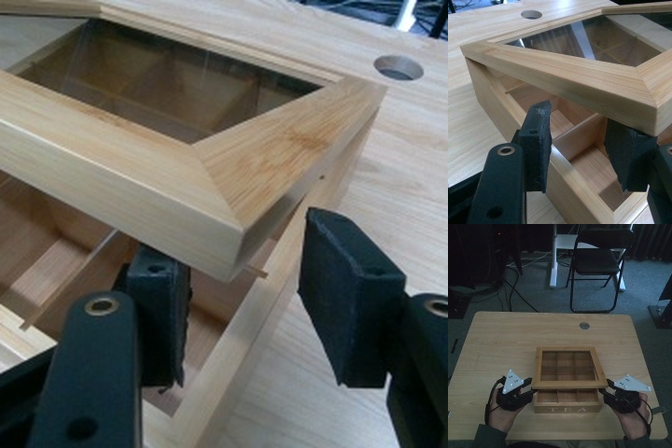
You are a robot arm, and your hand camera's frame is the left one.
The Euclidean distance from the wall at (279, 288) to the lid at (92, 168) measures 11.0 cm.
Point (308, 44) and point (286, 98) differ in depth, and the closer of them is point (286, 98).
The vector from point (294, 38) to point (286, 98) has a length of 22.6 cm.
The wall at (279, 288) sits 17.2 cm from the camera.
From the viewpoint of this photo, point (294, 38) is 45.8 cm away.
